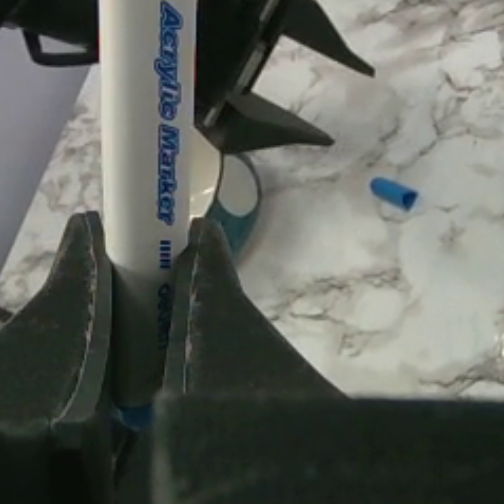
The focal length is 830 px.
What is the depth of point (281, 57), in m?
0.67
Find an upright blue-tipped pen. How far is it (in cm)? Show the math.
Position in the image: (148, 3)
Edge pixels: (100, 27), (195, 27)
Size in the image = 195 − 100 = 95 px
Actual size ≈ 1.2 cm
Distance = focal length × actual size ÷ size in the image = 830 × 1.2 ÷ 95 = 10.5 cm
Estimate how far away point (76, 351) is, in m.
0.09
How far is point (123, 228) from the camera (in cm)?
11.4
